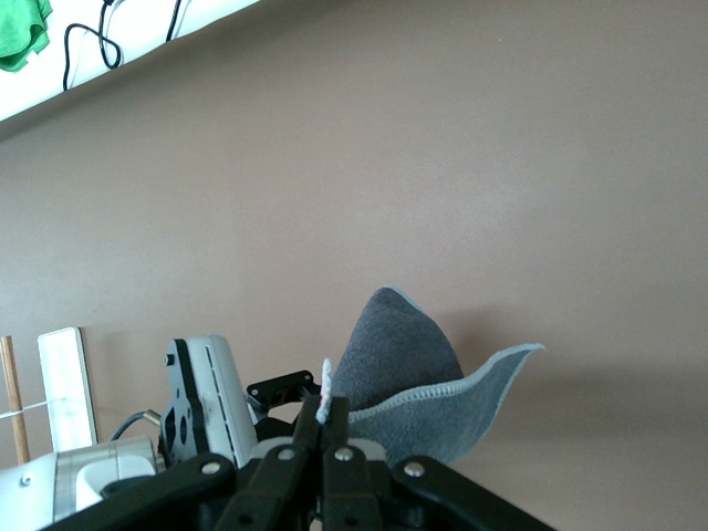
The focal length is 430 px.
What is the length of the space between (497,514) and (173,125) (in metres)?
0.702

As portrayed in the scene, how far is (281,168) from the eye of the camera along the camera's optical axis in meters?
0.579

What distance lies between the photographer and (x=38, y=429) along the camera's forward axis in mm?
790

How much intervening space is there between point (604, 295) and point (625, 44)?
250 millimetres

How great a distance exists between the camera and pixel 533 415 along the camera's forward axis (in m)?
0.453

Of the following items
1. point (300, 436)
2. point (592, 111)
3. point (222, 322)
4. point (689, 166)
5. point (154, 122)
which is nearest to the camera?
point (300, 436)

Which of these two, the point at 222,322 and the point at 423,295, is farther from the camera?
the point at 222,322

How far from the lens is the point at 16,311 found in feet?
2.707

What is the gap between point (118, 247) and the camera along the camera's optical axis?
709 millimetres

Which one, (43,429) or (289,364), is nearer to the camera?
(289,364)

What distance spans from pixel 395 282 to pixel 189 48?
48.0cm

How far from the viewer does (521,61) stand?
1.498 ft

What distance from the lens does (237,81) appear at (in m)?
0.608

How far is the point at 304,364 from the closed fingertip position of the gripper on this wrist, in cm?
41.1

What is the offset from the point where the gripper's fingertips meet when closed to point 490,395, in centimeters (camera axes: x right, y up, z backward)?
(8.1, -0.8, -6.1)

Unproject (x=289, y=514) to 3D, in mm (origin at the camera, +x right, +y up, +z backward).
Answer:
(-15, -55, -95)

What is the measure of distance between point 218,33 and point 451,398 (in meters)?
0.634

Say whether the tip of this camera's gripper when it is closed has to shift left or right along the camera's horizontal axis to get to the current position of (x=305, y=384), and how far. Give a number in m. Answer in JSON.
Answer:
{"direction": "left", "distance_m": 0.031}

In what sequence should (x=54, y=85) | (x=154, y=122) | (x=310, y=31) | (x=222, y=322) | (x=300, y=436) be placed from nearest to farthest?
(x=300, y=436), (x=310, y=31), (x=222, y=322), (x=154, y=122), (x=54, y=85)

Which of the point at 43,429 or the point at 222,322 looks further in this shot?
the point at 43,429

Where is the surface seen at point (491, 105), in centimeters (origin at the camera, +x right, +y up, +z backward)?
(14.9, 17.8, -46.9)

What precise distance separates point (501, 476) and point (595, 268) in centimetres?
24.5

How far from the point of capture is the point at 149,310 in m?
0.680

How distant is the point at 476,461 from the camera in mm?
476

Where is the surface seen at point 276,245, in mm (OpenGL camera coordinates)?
(-110, 30, -582)

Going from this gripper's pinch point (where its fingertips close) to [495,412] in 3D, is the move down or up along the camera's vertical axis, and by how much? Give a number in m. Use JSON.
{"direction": "down", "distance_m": 0.021}

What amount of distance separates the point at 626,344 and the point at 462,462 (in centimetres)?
21.5
